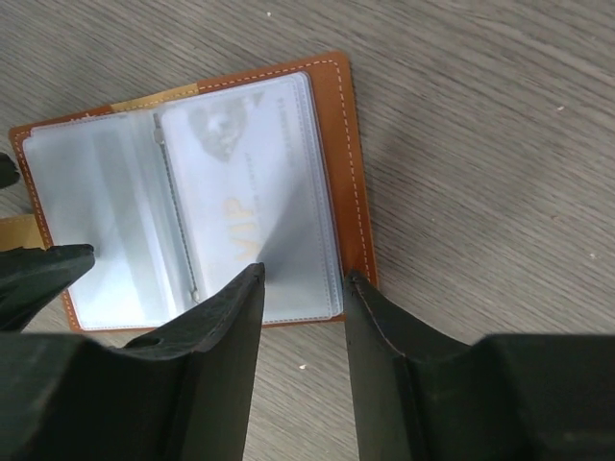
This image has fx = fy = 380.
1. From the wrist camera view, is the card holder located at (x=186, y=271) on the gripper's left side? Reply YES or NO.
YES
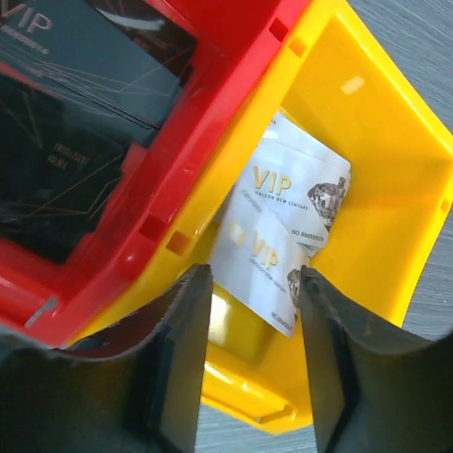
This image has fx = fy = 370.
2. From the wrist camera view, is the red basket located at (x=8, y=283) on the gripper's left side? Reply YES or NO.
YES
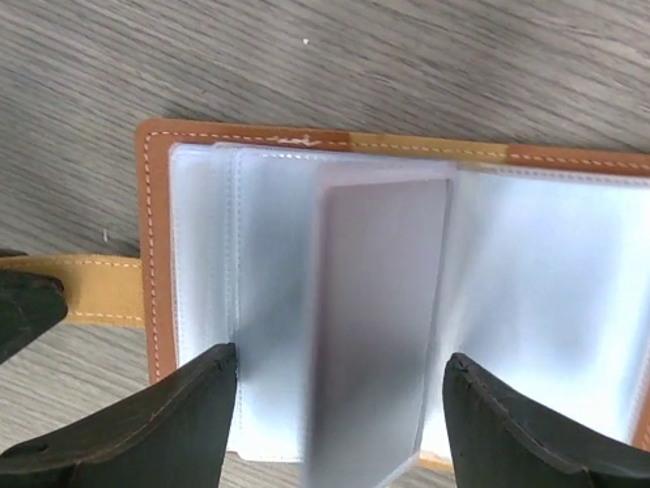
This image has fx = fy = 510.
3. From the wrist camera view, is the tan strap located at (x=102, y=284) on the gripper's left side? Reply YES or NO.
YES
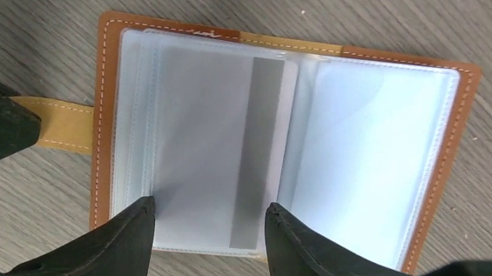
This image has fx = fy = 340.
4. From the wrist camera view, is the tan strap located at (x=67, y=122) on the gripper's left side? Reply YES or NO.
YES
